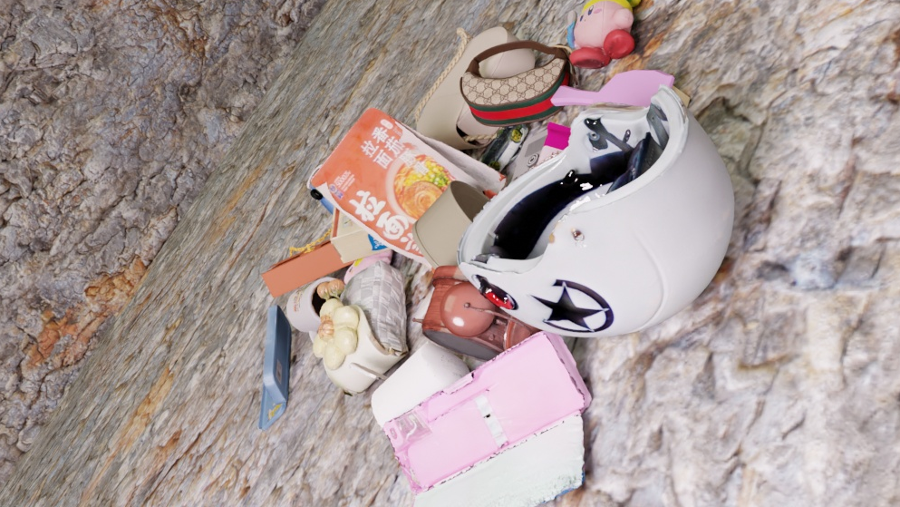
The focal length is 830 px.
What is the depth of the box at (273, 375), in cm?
136.3
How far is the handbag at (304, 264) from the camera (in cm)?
139.9
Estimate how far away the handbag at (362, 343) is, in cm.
112.3
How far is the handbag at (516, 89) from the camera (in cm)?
119.7
